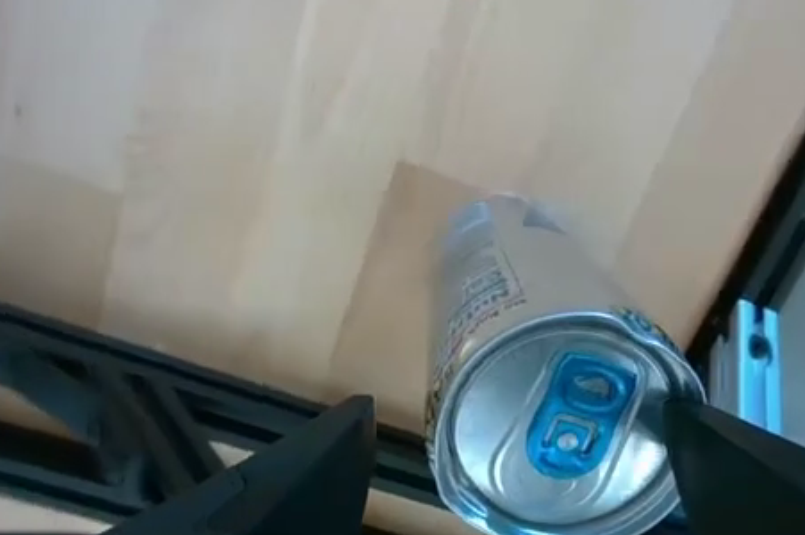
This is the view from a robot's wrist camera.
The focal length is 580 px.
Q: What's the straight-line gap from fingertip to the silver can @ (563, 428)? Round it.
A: I'd put it at 1 cm.
